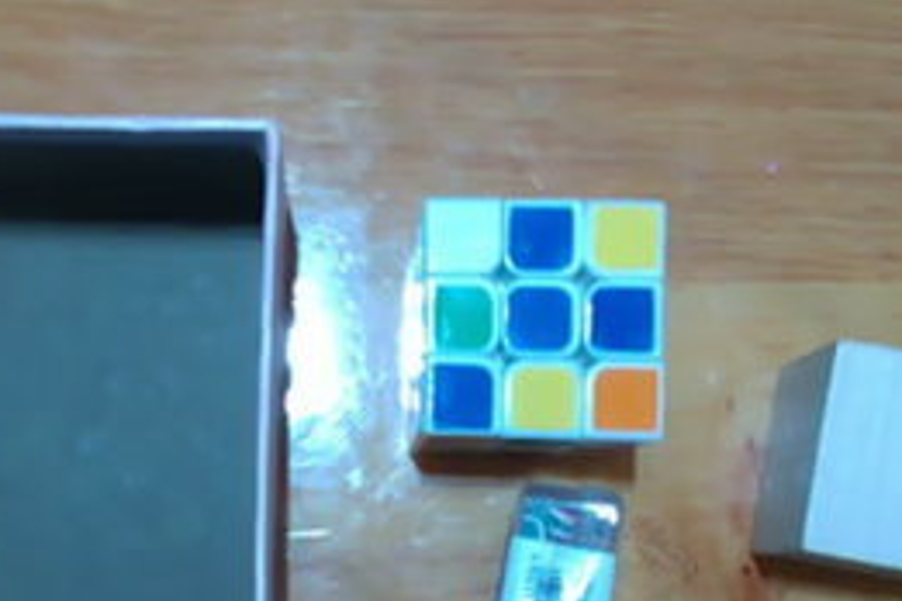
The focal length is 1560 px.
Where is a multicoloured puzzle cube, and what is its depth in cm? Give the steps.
Pixel: (540, 267)
Opposite edges: (423, 322), (665, 322)
Apparent size = 665 - 423 = 242 px
Physical size ≈ 5.5 cm
Depth = focal length × physical size / apparent size = 1560 × 5.5 / 242 = 35.5 cm
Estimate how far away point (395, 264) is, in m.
0.415
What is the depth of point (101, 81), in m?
0.419
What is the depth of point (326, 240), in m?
0.416
